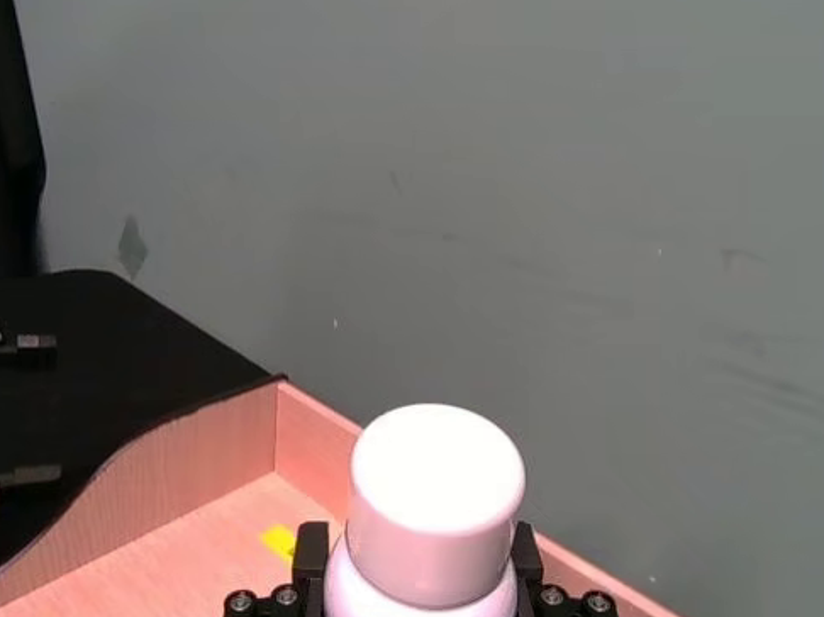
Check whether the width of the cap at 431,512 is under 20 mm. Return a boolean.
false
What's the depth of the cap at 431,512 in this frame, in mm? Digits only.
117
